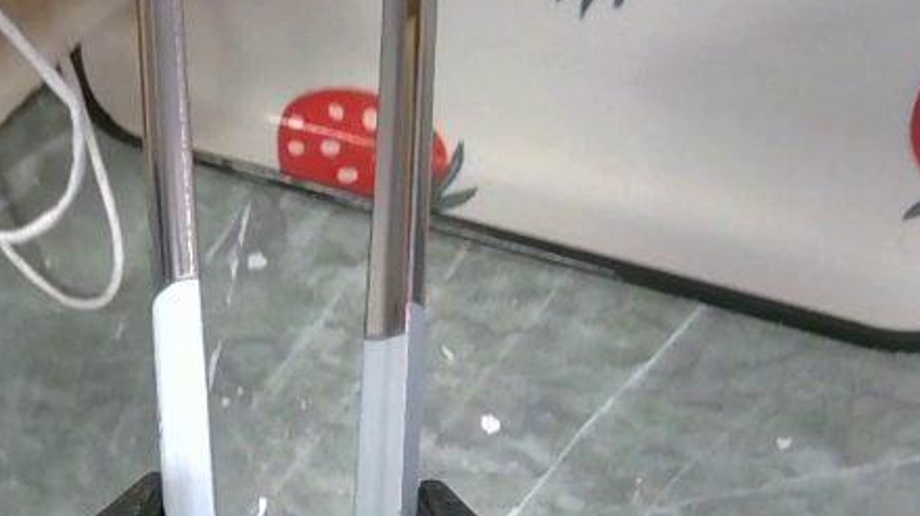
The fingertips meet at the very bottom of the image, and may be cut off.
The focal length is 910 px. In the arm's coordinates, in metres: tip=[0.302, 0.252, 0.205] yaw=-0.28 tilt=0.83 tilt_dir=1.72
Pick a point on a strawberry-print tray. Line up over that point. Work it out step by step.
Strawberry-print tray: pixel (797, 88)
Where the gripper would land: (542, 366)
Offset right in the image ≈ 0.076 m
Offset up in the image ≈ 0.091 m
Image right, in the arm's axes = (cos(yaw), sin(yaw)) = (cos(-0.28), sin(-0.28)) = (0.961, -0.276)
Image up, in the arm's axes = (-sin(yaw), cos(yaw)) = (0.276, 0.961)
Move = offset right × image right + offset up × image up = 0.076 × (0.961, -0.276) + 0.091 × (0.276, 0.961) = (0.098, 0.066) m
Goal = tip + move = (0.302, 0.252) + (0.098, 0.066) = (0.400, 0.318) m
Length of the move = √(0.098² + 0.066²) = 0.118 m
Already lined up (within 0.02 m)? 0.118 ≥ 0.02, so no
